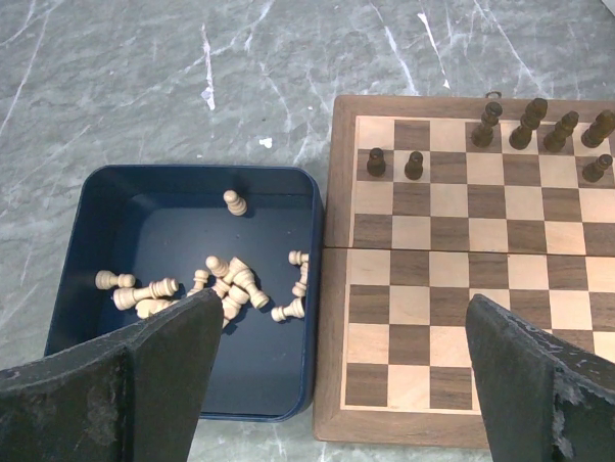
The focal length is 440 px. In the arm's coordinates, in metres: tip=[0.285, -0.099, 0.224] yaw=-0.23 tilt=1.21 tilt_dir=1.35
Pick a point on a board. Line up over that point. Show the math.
Board: at (531, 237)
Where the gripper would land: (355, 353)
Offset right in the picture ≈ 0.140 m
Offset up in the picture ≈ 0.091 m
Picture right, in the arm's axes = (cos(yaw), sin(yaw)) = (cos(-0.23), sin(-0.23)) = (0.974, -0.228)
Picture up, in the arm's axes = (-sin(yaw), cos(yaw)) = (0.228, 0.974)
Move = offset right · picture right + offset up · picture up = 0.140 · (0.974, -0.228) + 0.091 · (0.228, 0.974) = (0.157, 0.057) m
Target = tip + move = (0.285, -0.099) + (0.157, 0.057) = (0.442, -0.042) m
Distance to move = √(0.157² + 0.057²) = 0.167 m
Already lined up (within 0.02 m)? 0.167 ≥ 0.02, so no
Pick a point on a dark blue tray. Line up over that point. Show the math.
Dark blue tray: at (155, 222)
Where the gripper would land: (355, 353)
Offset right in the picture ≈ -0.180 m
Offset up in the picture ≈ 0.113 m
Picture right, in the arm's axes = (cos(yaw), sin(yaw)) = (cos(-0.23), sin(-0.23)) = (0.974, -0.228)
Picture up, in the arm's axes = (-sin(yaw), cos(yaw)) = (0.228, 0.974)
Move = offset right · picture right + offset up · picture up = -0.180 · (0.974, -0.228) + 0.113 · (0.228, 0.974) = (-0.150, 0.151) m
Target = tip + move = (0.285, -0.099) + (-0.150, 0.151) = (0.135, 0.052) m
Distance to move = √((-0.150)² + 0.151²) = 0.213 m
Already lined up (within 0.02 m)? 0.213 ≥ 0.02, so no
